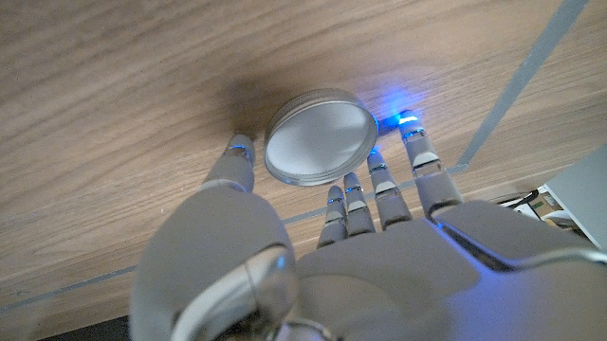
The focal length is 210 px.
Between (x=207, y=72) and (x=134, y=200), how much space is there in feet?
0.422

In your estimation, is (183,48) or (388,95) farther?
(388,95)

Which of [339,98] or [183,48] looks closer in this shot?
[183,48]

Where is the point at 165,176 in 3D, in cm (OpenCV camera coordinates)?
(-10.2, -0.3, 15.4)

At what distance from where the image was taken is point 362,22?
0.098 m

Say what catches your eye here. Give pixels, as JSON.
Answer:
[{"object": "round silver jar lid", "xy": [318, 135]}]

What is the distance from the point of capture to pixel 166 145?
13.2 centimetres

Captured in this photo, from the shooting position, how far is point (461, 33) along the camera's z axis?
0.367 ft

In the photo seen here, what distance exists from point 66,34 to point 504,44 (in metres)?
0.213

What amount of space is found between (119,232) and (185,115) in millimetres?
163

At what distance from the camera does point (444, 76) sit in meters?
0.132

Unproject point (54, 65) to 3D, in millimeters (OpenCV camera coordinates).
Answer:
(-106, -45, 89)

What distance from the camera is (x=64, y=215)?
0.554 feet

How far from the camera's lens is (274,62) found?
0.105 meters

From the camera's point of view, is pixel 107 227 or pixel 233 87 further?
pixel 107 227

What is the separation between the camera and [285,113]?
123 millimetres

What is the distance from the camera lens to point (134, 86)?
4.01 inches

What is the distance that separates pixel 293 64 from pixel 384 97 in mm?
63
